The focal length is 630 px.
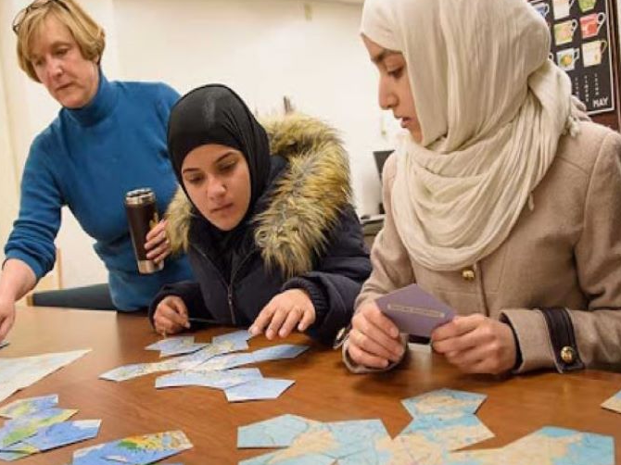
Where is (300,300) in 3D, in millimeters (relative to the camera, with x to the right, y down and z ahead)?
(-18, 128, 1186)

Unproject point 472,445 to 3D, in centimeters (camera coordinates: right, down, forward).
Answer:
(18, 24, 72)

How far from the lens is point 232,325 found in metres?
1.52

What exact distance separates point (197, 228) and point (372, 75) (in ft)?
17.9

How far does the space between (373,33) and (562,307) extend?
0.55m

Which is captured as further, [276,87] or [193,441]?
[276,87]

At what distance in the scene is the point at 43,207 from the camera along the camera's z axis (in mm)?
1873

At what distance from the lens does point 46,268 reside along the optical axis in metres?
1.85

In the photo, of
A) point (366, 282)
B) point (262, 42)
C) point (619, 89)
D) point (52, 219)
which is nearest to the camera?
point (366, 282)

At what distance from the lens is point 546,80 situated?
102 centimetres

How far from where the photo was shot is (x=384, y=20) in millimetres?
1040

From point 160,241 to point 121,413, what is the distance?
0.67 m

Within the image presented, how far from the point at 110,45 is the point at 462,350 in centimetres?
422

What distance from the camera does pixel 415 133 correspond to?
1127 mm

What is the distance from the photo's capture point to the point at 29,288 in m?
1.77

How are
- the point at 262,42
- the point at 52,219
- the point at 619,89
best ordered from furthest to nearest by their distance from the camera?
the point at 262,42 → the point at 619,89 → the point at 52,219

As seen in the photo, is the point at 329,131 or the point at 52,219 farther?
the point at 52,219

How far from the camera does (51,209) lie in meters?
1.89

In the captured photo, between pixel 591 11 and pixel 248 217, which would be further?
pixel 591 11

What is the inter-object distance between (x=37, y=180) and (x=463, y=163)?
137 centimetres

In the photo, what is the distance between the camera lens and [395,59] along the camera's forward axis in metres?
1.06

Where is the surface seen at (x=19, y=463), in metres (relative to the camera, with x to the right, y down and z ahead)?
(-0.40, 0.32, 0.87)

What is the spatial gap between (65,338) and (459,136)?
1.19m
